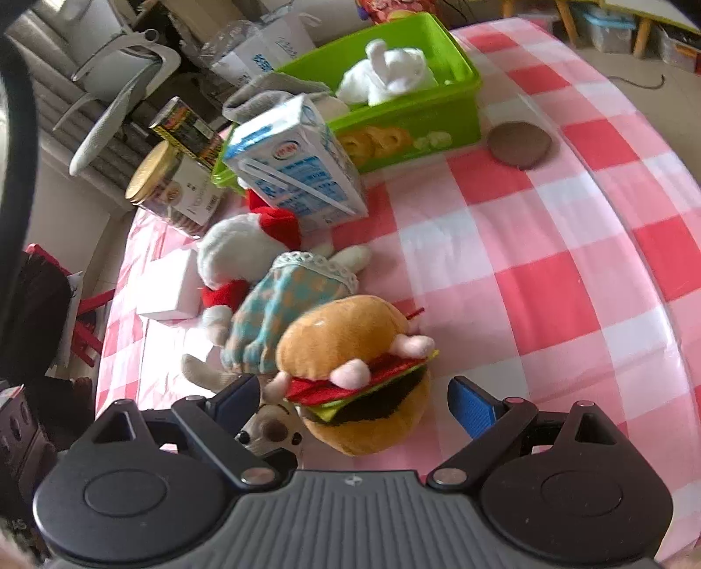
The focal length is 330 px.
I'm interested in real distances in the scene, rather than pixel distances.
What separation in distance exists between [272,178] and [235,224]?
0.04 m

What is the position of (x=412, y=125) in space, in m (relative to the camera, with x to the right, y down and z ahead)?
(0.046, -0.138, 0.223)

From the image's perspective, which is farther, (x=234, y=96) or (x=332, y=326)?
(x=234, y=96)

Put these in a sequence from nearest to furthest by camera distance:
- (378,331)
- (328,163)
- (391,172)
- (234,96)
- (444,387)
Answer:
(378,331), (444,387), (328,163), (391,172), (234,96)

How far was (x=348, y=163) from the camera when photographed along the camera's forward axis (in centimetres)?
23.6

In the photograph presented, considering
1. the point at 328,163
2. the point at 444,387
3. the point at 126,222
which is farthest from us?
the point at 126,222

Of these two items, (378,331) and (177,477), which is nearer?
(177,477)

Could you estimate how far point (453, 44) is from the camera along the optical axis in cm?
20.3

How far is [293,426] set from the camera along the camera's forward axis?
0.18 m

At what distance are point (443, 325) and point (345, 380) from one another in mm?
91

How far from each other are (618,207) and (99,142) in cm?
126.8

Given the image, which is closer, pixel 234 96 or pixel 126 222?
pixel 234 96

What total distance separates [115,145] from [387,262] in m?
1.69

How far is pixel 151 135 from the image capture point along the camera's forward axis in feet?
3.34

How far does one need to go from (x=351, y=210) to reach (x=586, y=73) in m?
0.30

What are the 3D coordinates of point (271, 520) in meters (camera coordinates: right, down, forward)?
(-0.013, 0.036, 0.044)

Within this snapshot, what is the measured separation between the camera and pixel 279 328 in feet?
0.61

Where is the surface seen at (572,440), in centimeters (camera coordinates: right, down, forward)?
(5.4, 3.4, 6.2)

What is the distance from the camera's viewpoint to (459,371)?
0.595 ft

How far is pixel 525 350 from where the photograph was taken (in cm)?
16.8

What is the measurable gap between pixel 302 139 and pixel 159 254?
0.34 m

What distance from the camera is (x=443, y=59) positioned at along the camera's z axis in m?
0.29

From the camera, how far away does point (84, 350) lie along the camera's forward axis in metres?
1.16
